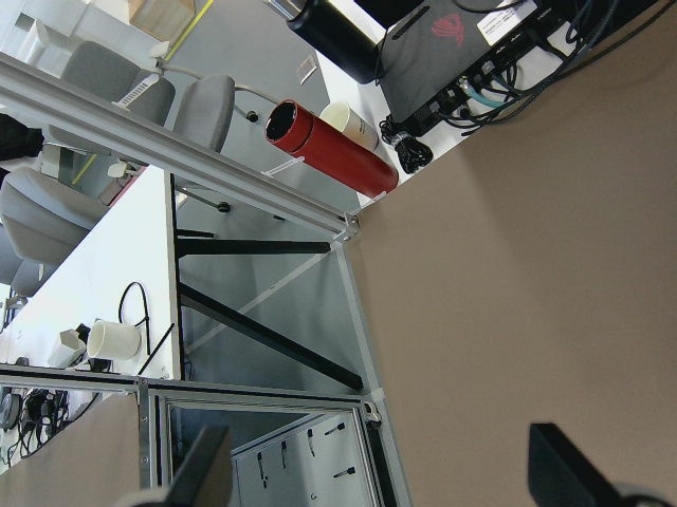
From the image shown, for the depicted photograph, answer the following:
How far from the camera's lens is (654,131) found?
1.559ft

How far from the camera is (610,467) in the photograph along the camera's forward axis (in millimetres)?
421

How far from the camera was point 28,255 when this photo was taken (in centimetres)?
209.4

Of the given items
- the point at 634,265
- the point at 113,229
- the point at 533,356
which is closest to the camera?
the point at 634,265

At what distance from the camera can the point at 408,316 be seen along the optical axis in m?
0.62

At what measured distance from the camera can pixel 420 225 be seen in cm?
64.5

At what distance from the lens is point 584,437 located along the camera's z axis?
44.2 cm

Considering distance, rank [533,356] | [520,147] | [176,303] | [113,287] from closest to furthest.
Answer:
[533,356] < [520,147] < [176,303] < [113,287]

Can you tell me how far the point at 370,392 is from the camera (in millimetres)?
1584

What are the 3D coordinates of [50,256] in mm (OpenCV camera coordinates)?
(-1259, 1, 2144)

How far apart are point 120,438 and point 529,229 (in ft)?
3.02

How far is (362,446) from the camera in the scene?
1.47 metres

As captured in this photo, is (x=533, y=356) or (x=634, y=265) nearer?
(x=634, y=265)

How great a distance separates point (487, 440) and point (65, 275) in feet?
5.74

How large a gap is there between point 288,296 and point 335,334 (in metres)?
0.33

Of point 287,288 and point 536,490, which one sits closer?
point 536,490

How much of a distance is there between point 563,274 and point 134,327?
105.9 cm

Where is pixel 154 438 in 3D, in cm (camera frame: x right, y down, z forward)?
(-36.7, 36.5, 98.1)

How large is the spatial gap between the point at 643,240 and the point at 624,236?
0.02 metres

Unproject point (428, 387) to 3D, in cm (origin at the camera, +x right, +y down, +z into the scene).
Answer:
(10.3, 15.1, 56.7)

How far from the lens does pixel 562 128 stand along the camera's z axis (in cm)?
54.5

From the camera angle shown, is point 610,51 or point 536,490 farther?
point 610,51

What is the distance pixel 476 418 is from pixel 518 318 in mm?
115
